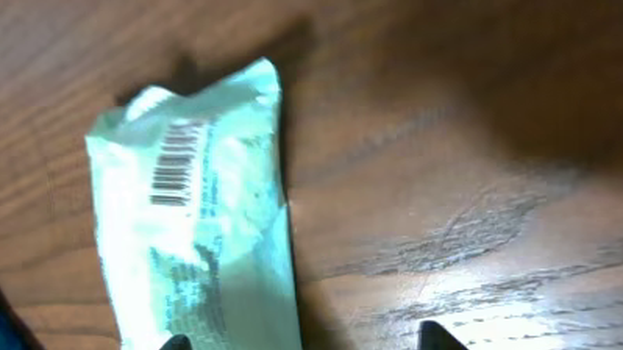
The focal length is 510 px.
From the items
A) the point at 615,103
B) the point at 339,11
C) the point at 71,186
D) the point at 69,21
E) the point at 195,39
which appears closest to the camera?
the point at 615,103

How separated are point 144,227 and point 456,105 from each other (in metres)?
0.090

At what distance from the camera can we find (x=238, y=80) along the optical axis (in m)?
0.150

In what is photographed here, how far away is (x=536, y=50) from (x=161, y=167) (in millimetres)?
98

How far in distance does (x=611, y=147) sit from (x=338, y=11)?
0.246ft

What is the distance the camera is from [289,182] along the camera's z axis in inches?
6.18

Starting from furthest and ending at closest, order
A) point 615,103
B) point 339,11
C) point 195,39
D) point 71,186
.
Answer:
point 71,186 → point 195,39 → point 339,11 → point 615,103

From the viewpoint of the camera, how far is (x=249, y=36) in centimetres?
15.2

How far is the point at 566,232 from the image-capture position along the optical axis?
0.414ft

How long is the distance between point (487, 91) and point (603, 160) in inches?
1.20

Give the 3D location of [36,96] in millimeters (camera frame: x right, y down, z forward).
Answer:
(-111, -32, 199)

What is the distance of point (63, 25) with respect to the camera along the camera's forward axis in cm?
18.5

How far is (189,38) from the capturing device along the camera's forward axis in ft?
0.529

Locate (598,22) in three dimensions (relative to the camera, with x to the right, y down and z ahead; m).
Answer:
(0.063, -0.033, 0.114)

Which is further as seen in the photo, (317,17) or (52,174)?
(52,174)

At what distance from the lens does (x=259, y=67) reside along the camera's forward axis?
14.8cm

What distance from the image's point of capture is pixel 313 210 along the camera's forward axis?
15.6 cm

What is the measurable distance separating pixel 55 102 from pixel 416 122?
143 millimetres

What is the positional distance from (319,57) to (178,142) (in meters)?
0.046

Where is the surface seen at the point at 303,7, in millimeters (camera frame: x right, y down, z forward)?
(-2, -47, 142)

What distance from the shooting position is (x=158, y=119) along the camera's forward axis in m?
0.143

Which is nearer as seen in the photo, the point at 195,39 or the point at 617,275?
the point at 617,275
